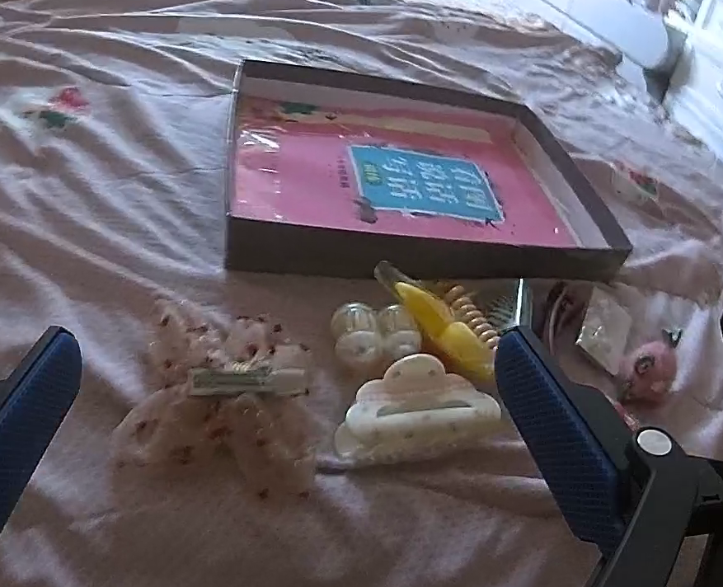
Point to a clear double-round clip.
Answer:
[372, 329]

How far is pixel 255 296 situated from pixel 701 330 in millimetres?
343

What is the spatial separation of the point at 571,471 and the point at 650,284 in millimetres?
362

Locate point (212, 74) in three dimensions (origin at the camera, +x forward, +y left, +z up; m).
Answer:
(0.459, 0.147, 0.218)

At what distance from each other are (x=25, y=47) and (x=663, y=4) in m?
2.137

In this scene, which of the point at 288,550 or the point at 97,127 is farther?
the point at 97,127

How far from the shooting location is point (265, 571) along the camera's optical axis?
0.181 m

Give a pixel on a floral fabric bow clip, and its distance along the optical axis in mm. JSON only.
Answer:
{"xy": [227, 402], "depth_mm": 198}

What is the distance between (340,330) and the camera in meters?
0.262

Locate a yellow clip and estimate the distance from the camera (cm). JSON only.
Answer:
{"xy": [438, 320], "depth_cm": 26.2}

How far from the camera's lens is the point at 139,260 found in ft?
0.875

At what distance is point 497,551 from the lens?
0.680ft

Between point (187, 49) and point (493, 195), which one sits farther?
point (187, 49)

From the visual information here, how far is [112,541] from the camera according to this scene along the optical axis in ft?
0.546

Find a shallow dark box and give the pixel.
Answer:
(416, 264)

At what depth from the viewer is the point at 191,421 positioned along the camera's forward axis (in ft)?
0.628

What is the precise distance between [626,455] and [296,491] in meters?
0.150

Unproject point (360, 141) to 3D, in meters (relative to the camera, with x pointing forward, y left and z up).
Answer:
(0.425, -0.001, 0.130)

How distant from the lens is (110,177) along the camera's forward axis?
30.9cm

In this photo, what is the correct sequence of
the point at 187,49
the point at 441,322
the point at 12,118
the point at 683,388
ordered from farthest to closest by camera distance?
the point at 187,49, the point at 12,118, the point at 683,388, the point at 441,322

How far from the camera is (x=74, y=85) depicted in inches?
14.70
